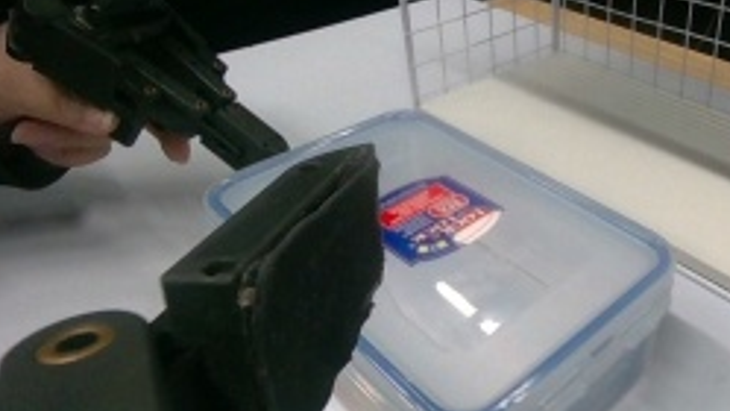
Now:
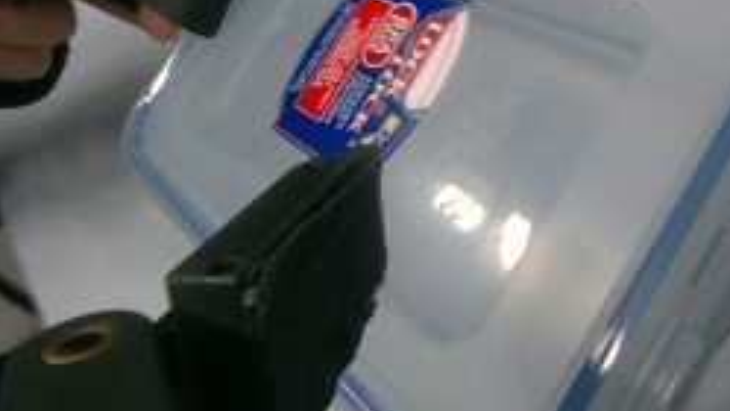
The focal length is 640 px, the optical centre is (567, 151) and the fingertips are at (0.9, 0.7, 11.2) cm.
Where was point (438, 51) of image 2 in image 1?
[478, 222]
